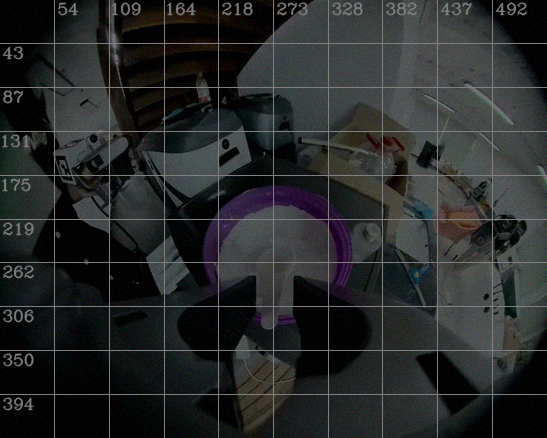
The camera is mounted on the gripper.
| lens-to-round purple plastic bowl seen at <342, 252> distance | 5.3 inches. |
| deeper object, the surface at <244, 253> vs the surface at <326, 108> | The surface at <326, 108>. |
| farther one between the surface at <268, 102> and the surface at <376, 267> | The surface at <268, 102>. |
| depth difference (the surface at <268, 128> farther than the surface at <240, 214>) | 28.6 inches. |
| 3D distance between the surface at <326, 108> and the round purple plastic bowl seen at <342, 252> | 53.9 inches. |
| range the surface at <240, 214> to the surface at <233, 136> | 23.9 inches. |
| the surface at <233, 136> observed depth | 23.8 inches. |
